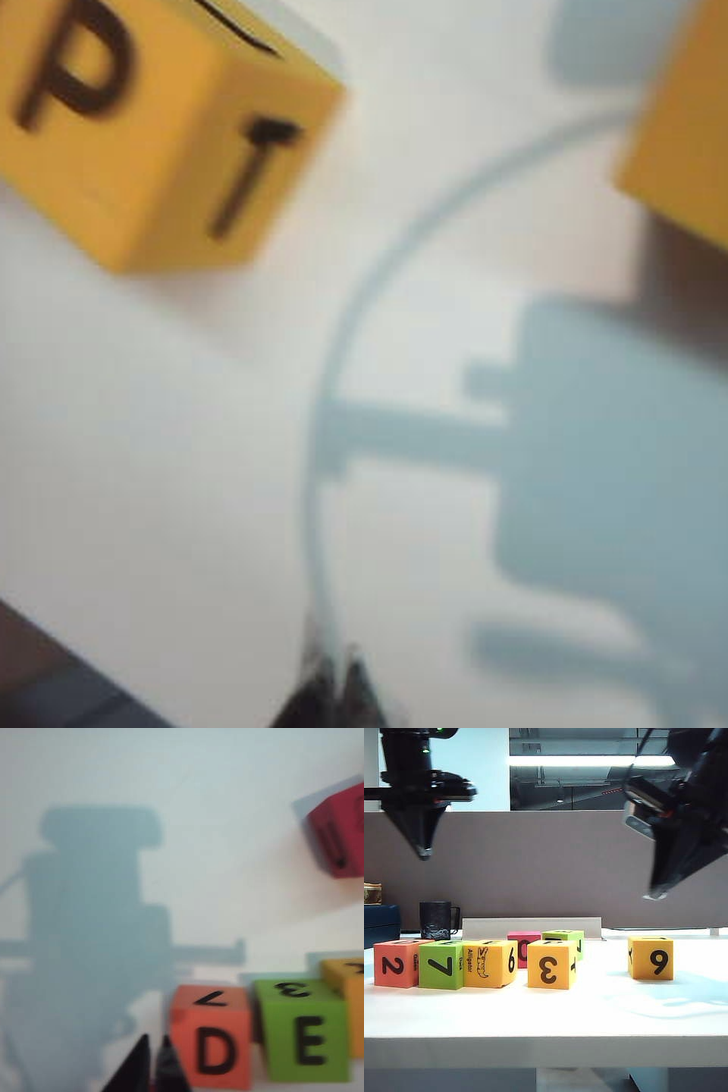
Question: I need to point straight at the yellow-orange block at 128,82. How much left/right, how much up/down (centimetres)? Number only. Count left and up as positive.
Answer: (4.8, 3.6)

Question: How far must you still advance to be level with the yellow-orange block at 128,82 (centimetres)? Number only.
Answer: 10.3

